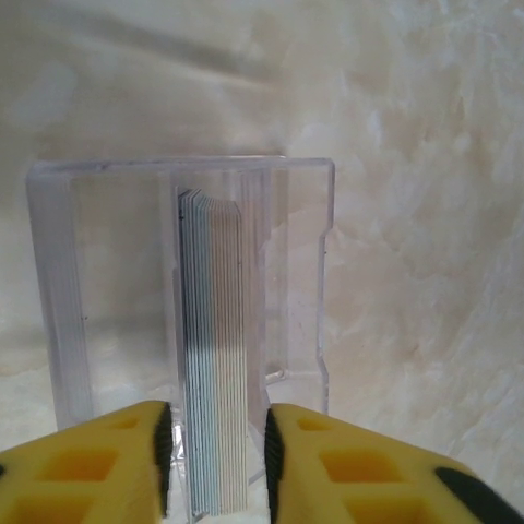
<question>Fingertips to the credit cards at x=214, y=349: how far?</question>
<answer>1.8 centimeters</answer>
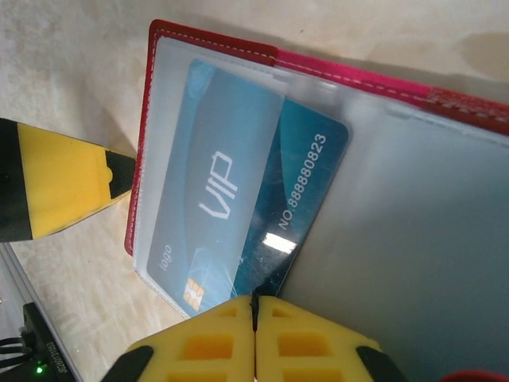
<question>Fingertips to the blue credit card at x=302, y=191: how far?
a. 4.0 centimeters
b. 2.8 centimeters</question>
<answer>a. 4.0 centimeters</answer>
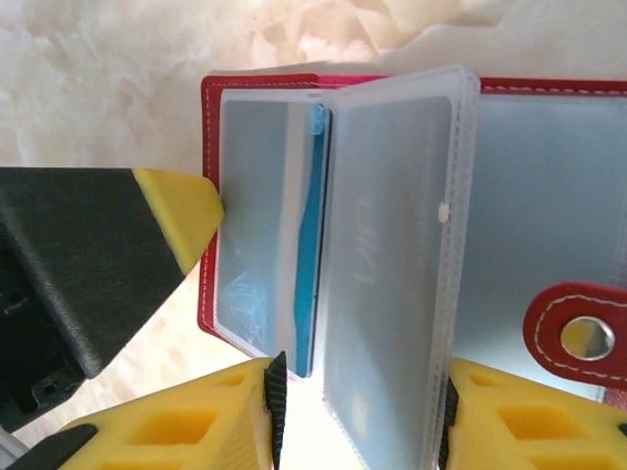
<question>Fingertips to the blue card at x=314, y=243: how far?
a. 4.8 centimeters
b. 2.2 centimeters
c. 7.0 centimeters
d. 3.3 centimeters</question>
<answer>a. 4.8 centimeters</answer>
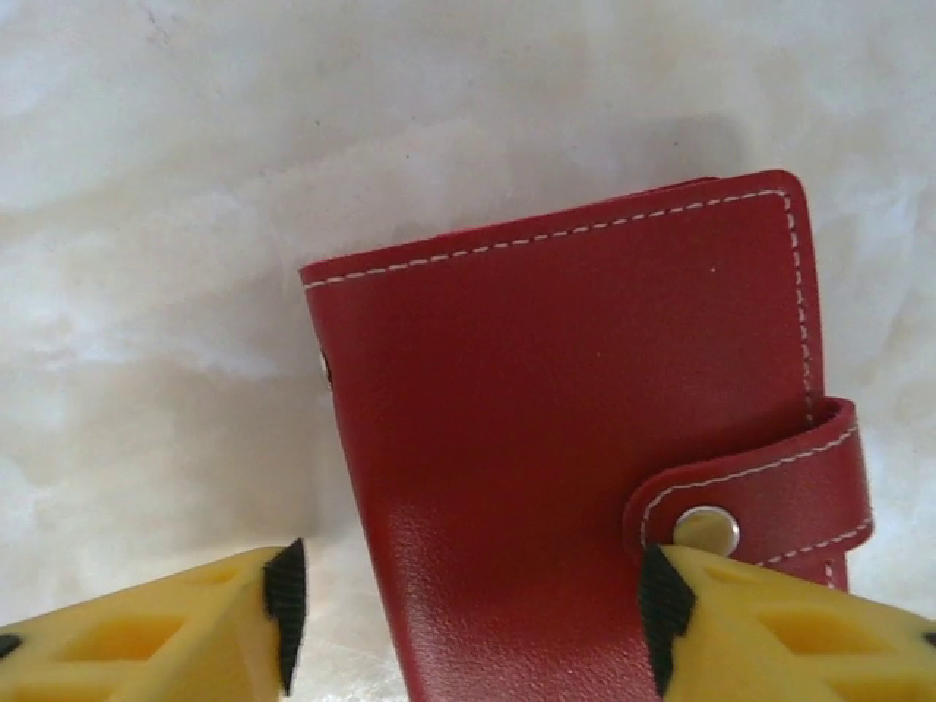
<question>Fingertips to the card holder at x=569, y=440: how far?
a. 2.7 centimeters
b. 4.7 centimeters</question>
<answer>a. 2.7 centimeters</answer>
